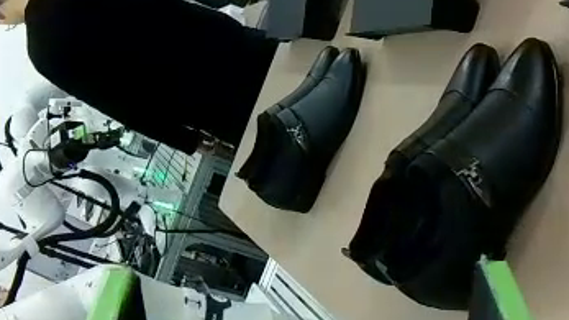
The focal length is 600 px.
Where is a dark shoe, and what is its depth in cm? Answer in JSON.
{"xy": [299, 137], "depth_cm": 88.0}
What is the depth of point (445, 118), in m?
0.58
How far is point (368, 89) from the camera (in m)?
0.88
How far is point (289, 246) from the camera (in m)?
0.92
